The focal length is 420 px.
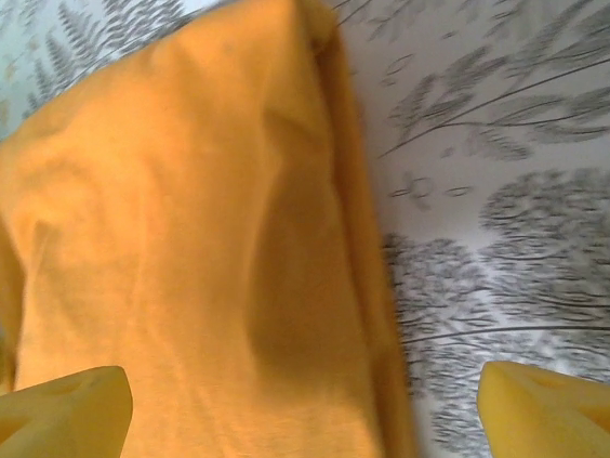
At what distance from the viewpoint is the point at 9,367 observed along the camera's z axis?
174 mm

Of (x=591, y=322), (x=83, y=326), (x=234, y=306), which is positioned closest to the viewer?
(x=591, y=322)

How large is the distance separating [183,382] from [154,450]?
3.0 centimetres

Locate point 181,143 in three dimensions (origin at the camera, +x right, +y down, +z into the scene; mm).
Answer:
(-39, -27, 131)

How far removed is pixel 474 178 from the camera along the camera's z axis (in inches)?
4.70

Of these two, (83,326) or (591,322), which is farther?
(83,326)

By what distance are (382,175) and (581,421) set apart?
0.278 feet

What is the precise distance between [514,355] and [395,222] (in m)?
0.049

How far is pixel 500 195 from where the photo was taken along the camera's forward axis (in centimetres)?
11.6

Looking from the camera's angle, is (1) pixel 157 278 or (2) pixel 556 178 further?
(1) pixel 157 278

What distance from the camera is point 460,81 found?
122mm

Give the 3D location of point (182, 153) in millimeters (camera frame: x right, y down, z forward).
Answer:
(-38, -24, 131)

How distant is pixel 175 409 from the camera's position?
0.136 meters

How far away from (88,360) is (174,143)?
0.084m

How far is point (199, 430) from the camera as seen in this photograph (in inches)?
5.23

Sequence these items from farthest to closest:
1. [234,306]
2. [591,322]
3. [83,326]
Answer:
[83,326] > [234,306] > [591,322]

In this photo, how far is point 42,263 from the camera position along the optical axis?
159 mm

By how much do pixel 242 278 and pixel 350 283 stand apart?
32 mm

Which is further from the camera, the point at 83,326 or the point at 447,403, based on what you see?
the point at 83,326

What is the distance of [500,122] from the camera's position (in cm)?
11.6

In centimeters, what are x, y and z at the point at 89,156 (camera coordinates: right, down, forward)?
(-7.6, -2.5, 14.6)

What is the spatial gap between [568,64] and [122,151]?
13.4 cm

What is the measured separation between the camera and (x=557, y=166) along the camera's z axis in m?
0.109
